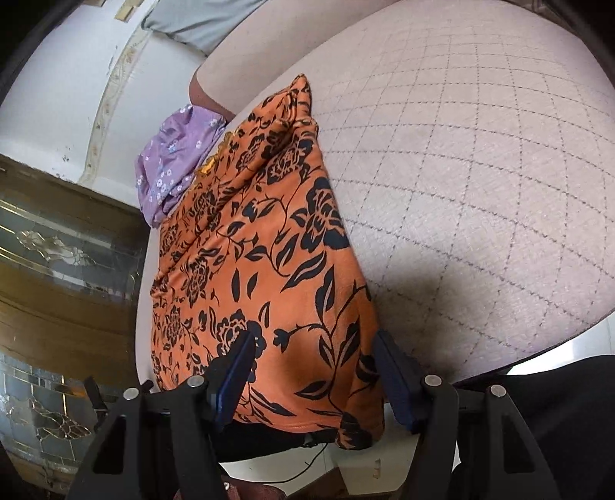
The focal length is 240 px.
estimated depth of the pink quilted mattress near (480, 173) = 109 millimeters
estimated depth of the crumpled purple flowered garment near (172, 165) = 576 millimeters
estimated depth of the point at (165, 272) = 437 millimeters
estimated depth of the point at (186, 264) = 336 millimeters
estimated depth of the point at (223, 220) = 318 millimeters
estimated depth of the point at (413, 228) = 136 millimeters
